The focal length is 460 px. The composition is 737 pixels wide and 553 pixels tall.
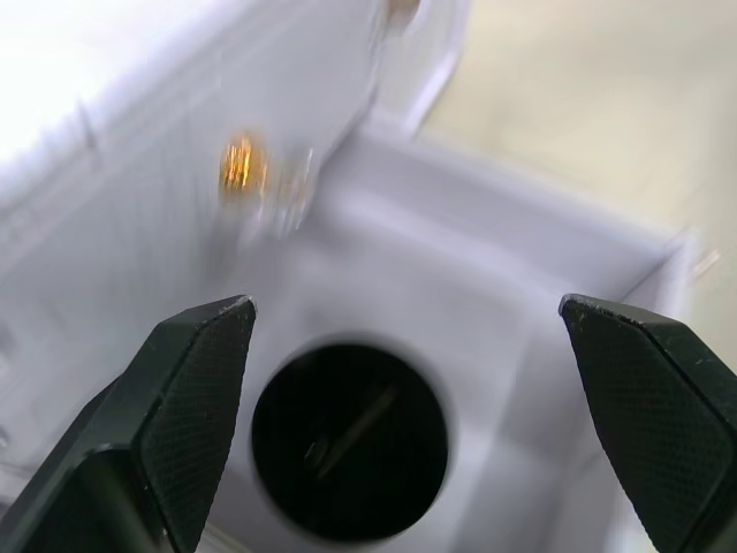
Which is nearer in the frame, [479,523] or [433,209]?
[479,523]

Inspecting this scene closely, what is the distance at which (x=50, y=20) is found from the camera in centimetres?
7.9

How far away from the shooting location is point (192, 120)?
3.28 inches

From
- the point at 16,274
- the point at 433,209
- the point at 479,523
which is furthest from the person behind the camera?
the point at 433,209

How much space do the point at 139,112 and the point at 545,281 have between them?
0.155 meters

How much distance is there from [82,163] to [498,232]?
13.9 centimetres

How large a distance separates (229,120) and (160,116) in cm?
1.8

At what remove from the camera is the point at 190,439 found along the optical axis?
0.217ft

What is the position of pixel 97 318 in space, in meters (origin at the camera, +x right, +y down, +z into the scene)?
(-0.047, 0.008, 0.079)

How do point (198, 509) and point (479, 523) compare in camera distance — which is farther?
point (479, 523)

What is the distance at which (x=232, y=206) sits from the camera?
0.335 feet

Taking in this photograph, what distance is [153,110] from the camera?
0.245 ft

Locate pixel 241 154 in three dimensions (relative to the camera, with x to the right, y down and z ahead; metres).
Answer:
(-0.027, -0.026, 0.099)

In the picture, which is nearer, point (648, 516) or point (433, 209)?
point (648, 516)

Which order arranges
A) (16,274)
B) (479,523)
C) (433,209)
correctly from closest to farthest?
(16,274), (479,523), (433,209)

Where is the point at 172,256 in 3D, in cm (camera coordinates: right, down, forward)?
(-3.9, -0.3, 9.2)

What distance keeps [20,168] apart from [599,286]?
170 mm

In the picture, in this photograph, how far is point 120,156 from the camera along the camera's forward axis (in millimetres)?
72

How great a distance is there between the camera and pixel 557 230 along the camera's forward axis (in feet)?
0.517

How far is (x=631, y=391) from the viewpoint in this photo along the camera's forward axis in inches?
2.93

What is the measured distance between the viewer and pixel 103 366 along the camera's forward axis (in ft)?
0.278

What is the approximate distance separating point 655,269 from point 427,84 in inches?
5.78

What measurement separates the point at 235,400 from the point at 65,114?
5.5cm
